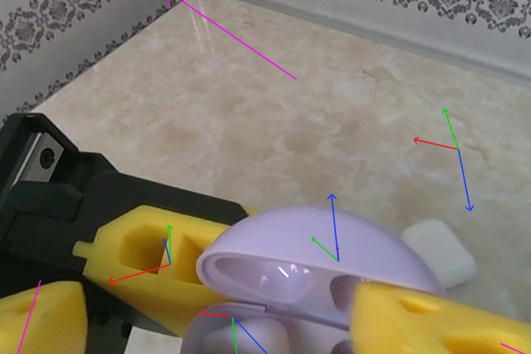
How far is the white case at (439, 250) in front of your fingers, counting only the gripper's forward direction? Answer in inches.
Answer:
10.0 inches.
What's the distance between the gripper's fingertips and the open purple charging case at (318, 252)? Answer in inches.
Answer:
0.9 inches.
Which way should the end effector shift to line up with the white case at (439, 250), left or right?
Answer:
Right.
